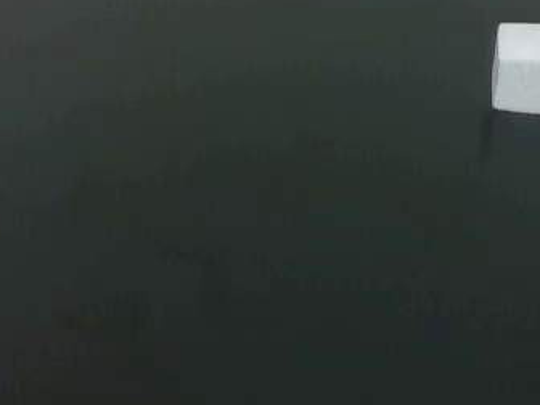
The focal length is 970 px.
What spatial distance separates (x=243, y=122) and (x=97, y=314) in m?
0.134

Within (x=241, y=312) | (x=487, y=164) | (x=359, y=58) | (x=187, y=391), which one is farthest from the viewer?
(x=359, y=58)

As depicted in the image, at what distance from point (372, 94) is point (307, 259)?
0.127m

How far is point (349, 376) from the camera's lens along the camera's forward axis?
0.323 m

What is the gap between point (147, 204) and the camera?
0.400 m

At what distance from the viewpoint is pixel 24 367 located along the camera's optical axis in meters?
0.331

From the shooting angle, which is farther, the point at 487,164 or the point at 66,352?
the point at 487,164

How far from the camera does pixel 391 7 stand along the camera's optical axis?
54.1 cm

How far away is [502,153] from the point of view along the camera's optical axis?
0.426 metres

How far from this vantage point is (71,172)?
0.419 meters

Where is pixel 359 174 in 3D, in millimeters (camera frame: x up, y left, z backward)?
(12, -38, -415)

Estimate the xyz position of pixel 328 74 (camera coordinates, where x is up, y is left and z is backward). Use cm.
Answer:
(6.3, -2.9, -48.4)

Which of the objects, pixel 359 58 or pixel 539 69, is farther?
pixel 359 58

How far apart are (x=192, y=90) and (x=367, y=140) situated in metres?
0.092

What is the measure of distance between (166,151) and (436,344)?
0.517ft

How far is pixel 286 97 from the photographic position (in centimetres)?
46.6

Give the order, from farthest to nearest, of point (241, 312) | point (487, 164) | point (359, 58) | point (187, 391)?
point (359, 58)
point (487, 164)
point (241, 312)
point (187, 391)

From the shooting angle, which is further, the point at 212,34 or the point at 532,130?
the point at 212,34

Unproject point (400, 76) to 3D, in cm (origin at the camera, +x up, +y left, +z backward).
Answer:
(6.3, -6.5, -48.1)

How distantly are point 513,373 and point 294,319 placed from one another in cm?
7.8

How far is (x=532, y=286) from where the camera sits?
1.169ft

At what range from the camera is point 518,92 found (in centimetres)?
45.1

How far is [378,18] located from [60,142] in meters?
0.191
